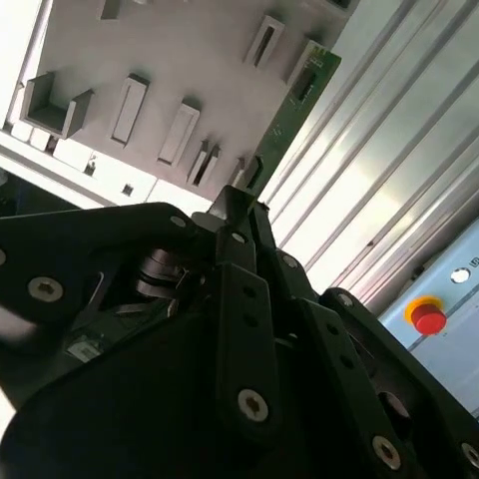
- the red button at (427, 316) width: 31 mm
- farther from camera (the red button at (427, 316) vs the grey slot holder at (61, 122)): The red button
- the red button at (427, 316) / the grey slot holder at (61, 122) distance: 371 mm
